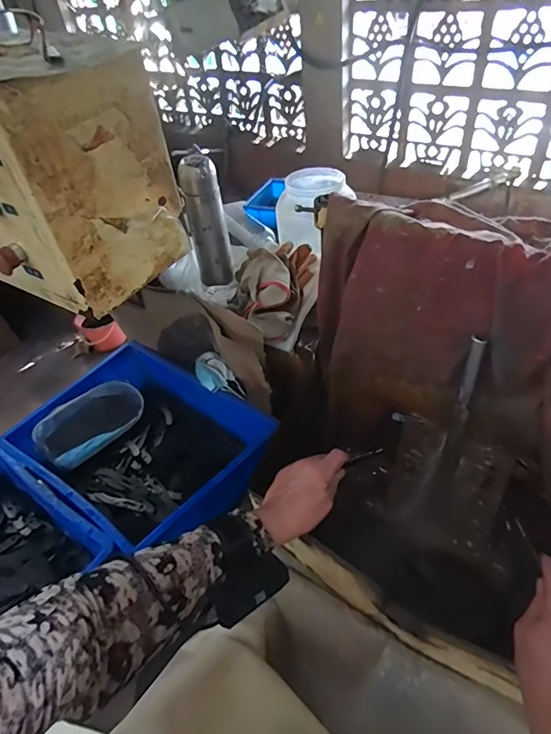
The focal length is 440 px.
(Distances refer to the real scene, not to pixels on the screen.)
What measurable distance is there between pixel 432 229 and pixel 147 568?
1.659 feet

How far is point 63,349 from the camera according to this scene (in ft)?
7.01

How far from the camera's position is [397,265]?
0.58 meters

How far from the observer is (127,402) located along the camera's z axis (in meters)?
0.92

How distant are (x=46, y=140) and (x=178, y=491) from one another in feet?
1.94

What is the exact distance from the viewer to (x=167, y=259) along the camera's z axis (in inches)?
26.06

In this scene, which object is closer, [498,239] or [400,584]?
[498,239]

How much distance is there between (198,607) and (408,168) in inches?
99.98

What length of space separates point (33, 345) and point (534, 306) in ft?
7.13

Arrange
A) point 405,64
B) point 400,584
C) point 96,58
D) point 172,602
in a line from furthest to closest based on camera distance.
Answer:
point 405,64, point 400,584, point 96,58, point 172,602

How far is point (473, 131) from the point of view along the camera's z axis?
2.08 metres

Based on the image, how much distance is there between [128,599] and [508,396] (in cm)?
44.5

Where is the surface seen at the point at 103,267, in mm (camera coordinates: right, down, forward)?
(-223, -134, 573)

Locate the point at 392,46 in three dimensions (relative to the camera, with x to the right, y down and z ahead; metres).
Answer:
(0.594, -1.641, 2.009)

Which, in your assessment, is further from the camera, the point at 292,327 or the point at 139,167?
the point at 292,327

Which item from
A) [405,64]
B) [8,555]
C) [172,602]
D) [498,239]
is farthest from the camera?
[405,64]

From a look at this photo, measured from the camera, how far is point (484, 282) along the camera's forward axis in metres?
0.53

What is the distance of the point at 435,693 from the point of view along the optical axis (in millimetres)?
526

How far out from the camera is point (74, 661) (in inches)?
13.26

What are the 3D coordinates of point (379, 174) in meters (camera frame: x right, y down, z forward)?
(0.631, -1.173, 2.477)

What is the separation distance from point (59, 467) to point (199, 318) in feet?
1.24

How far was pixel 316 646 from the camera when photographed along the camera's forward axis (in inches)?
24.61

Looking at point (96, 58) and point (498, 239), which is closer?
point (96, 58)
